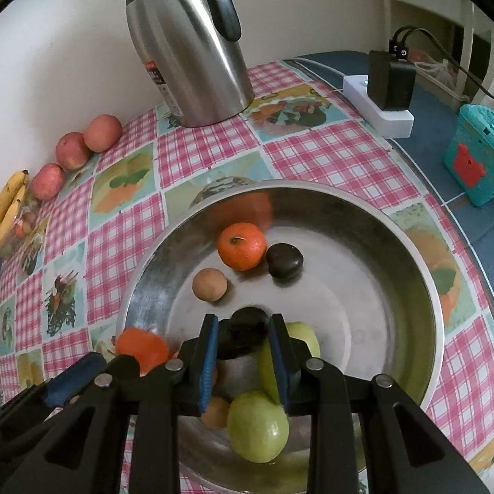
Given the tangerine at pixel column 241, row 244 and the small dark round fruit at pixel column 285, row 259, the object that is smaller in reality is the small dark round fruit.
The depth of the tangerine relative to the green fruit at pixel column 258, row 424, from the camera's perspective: farther.
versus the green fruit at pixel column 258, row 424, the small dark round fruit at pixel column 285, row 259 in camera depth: farther
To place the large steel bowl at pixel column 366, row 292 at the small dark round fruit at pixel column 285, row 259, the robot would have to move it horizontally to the left in the image.
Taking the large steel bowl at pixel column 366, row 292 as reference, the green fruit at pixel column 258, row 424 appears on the left side in the photo.
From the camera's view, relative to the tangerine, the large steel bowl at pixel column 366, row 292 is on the right.
